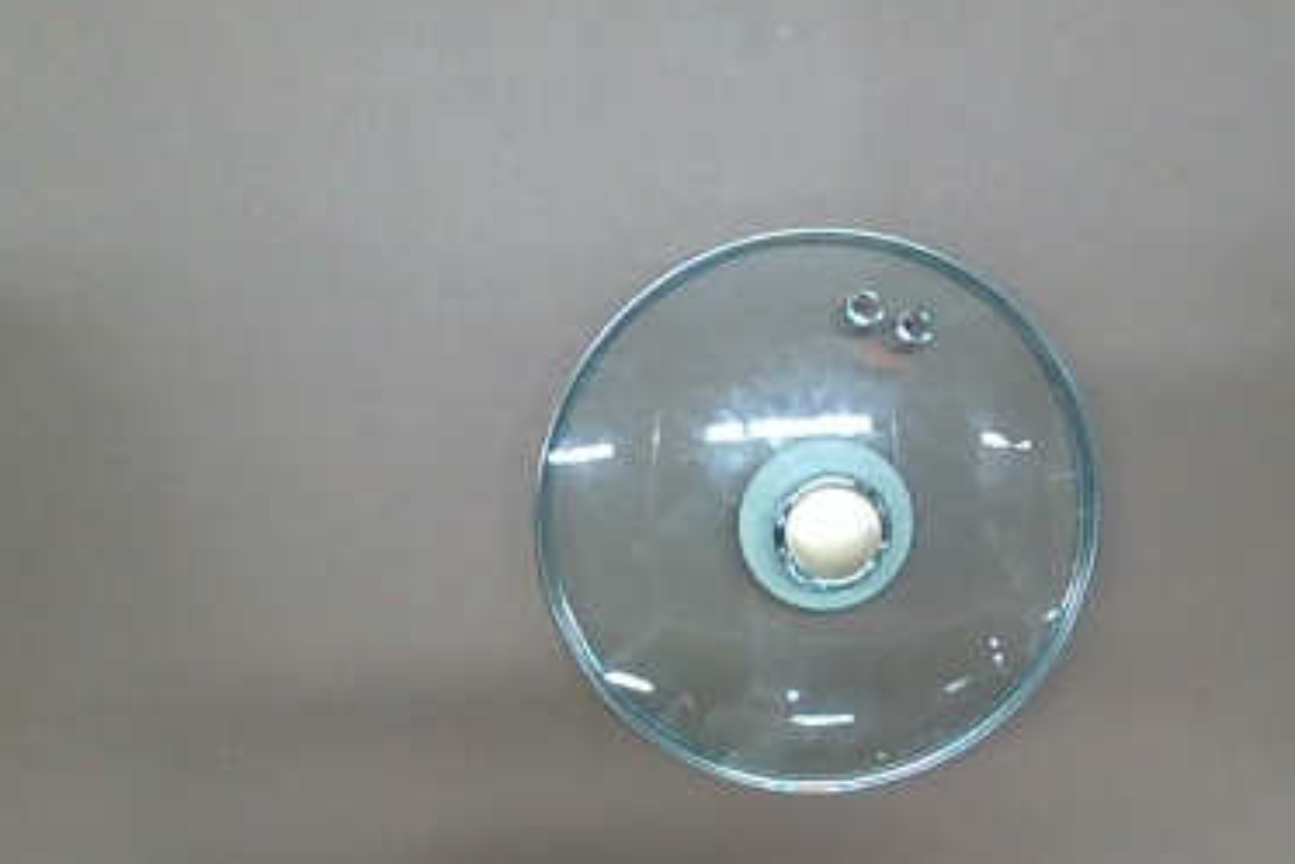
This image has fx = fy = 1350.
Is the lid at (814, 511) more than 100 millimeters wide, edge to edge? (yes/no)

Yes.

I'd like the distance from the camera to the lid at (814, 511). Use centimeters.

It's roughly 53.6 centimeters from the lens.

